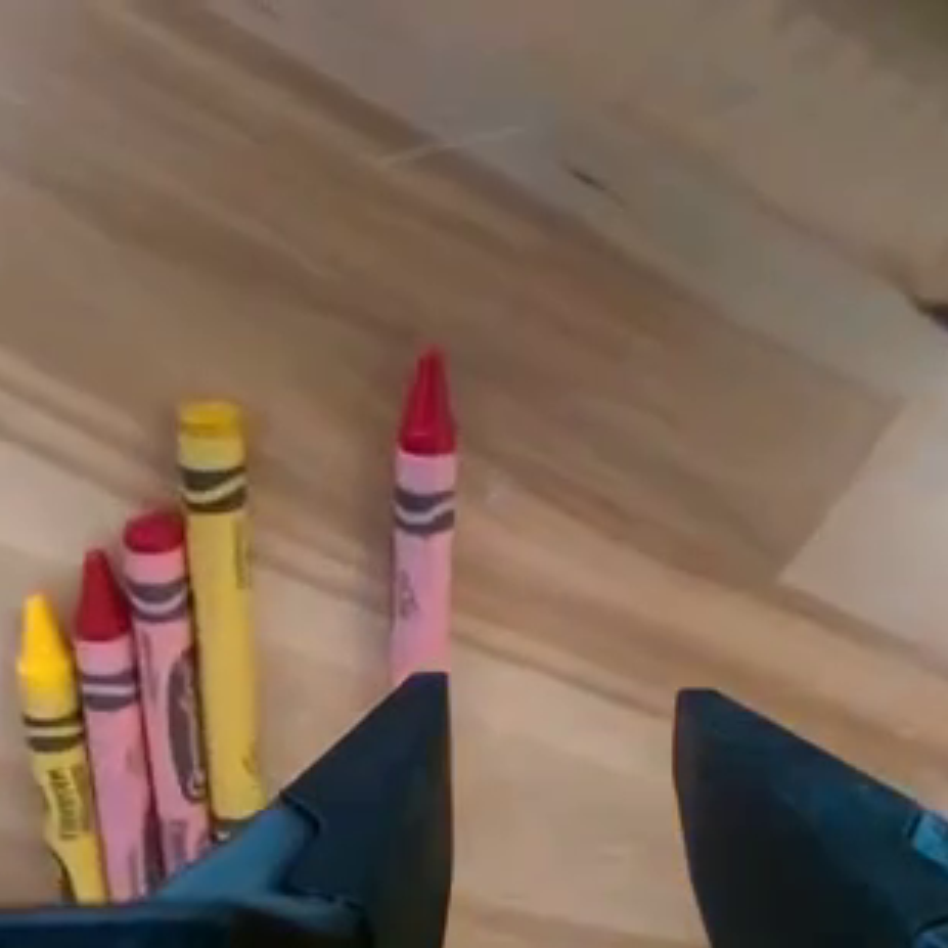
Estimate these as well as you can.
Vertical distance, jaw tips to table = 4.7 cm
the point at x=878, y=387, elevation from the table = 0.0 cm
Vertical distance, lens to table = 13.2 cm
